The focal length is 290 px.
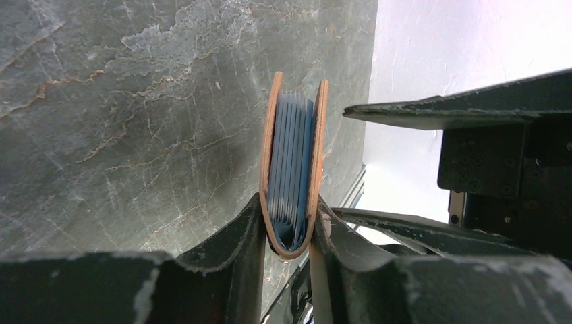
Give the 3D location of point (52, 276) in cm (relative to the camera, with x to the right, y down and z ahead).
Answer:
(-2.7, 1.3, 3.2)

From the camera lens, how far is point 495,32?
0.501 metres

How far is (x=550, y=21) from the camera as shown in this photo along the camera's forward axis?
0.468m

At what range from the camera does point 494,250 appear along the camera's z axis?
0.128 m

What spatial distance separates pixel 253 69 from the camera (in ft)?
0.655

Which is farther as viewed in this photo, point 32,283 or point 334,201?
point 334,201

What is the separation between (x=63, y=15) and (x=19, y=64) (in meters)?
0.022

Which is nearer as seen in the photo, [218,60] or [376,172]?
[218,60]

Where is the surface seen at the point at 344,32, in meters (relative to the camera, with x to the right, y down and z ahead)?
(0.068, -0.167, 0.370)

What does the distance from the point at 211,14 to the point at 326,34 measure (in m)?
0.189

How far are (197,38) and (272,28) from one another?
8.1cm

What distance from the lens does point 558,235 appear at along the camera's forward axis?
13.3 cm

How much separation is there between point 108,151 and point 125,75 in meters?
0.032

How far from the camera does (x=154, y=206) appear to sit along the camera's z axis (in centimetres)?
14.2

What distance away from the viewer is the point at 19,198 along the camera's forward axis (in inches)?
3.63

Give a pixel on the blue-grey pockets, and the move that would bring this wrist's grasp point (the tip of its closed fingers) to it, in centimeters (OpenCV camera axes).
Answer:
[290, 162], offset (0.2, -1.9, -3.2)

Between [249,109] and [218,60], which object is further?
[249,109]

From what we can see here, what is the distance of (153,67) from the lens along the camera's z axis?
0.422ft
